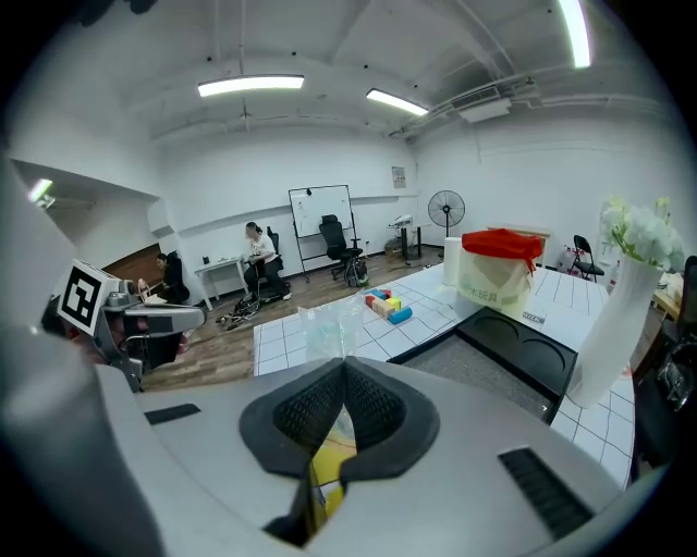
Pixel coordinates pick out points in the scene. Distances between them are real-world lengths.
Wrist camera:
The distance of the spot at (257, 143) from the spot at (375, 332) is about 3752 mm.
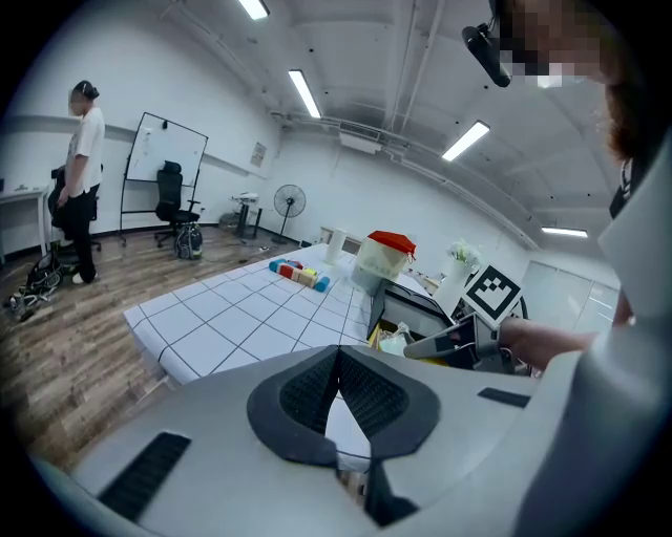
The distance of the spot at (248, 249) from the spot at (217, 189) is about 1580 mm.
